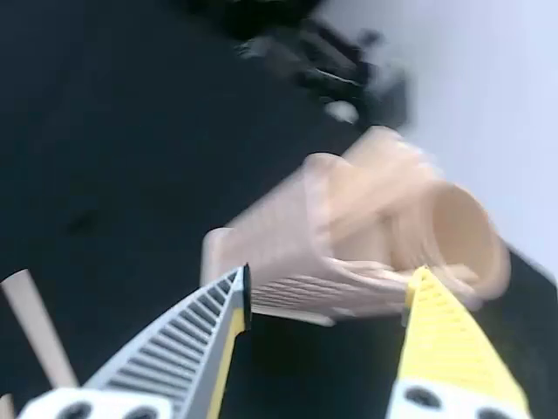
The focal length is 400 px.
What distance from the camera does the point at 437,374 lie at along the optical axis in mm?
84

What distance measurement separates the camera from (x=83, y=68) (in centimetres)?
35.4

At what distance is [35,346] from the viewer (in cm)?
26.8

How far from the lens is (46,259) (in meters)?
0.289

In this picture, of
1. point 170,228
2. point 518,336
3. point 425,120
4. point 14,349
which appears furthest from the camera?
point 425,120

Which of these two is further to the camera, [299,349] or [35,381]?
[299,349]

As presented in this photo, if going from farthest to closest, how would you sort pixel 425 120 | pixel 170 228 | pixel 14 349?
pixel 425 120
pixel 170 228
pixel 14 349

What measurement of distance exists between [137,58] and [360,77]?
1108 mm

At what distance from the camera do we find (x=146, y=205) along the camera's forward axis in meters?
0.345

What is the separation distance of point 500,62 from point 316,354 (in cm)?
88.4

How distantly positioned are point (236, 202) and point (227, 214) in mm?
18

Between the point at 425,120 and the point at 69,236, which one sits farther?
the point at 425,120

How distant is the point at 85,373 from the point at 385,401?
30.8 cm

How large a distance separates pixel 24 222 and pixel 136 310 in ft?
0.340

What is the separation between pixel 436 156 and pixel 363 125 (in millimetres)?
336

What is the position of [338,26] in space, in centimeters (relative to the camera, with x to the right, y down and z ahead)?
(25.8, -66.1, 148.5)

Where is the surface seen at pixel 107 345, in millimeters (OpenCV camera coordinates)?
(-119, 103, 292)

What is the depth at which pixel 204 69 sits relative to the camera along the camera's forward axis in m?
0.430

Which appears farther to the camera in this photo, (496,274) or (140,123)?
(140,123)

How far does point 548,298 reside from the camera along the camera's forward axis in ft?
2.273

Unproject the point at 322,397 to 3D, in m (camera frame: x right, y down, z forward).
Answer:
(0.051, 0.186, 0.383)

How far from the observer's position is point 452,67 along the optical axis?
1.071 m

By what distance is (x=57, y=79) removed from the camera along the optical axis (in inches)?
13.28
